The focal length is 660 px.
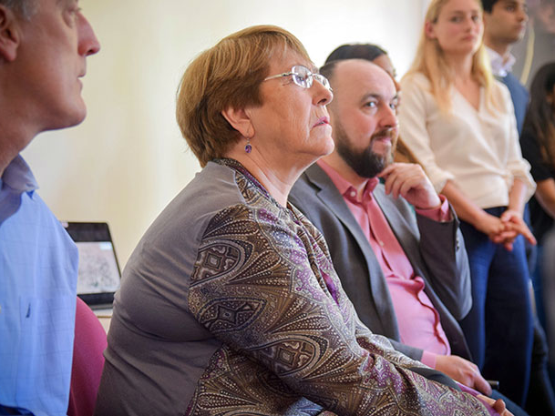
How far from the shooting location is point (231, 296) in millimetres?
1061

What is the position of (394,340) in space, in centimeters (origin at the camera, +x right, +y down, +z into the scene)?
(29, 33, 166)

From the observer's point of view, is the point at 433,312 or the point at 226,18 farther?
the point at 226,18

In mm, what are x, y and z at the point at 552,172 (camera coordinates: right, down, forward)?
(1415, -183, 3380)

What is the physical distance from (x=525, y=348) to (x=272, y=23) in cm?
192

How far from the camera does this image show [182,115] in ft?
4.87

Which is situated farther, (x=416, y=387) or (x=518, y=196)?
(x=518, y=196)

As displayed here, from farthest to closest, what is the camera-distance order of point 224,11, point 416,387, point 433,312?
point 224,11, point 433,312, point 416,387

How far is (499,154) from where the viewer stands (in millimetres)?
2671

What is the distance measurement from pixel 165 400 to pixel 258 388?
15cm

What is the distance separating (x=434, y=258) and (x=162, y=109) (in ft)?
4.20

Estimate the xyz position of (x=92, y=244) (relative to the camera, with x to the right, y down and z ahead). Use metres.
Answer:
(-0.62, 0.12, 2.24)

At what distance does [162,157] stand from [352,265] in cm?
122

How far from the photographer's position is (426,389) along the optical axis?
1.16m

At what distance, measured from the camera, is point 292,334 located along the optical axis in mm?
1048

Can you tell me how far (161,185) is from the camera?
272 centimetres

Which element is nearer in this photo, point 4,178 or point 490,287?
point 4,178

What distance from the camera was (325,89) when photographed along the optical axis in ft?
4.87

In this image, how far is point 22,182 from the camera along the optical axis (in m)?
0.96

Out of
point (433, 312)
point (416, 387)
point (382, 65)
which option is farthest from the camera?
point (382, 65)

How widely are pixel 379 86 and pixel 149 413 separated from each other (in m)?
1.33

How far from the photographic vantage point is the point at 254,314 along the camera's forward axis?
105 cm

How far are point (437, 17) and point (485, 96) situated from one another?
1.22 ft
